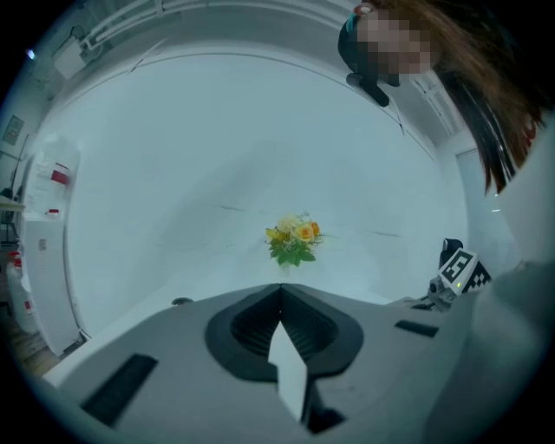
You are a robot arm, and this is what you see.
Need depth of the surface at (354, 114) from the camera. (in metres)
0.62 metres

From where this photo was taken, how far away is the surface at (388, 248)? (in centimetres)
59 centimetres

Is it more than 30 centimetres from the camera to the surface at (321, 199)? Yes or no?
Yes

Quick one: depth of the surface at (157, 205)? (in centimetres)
37 centimetres

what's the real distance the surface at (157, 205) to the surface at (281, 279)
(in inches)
21 inches

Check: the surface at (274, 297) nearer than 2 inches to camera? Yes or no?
No

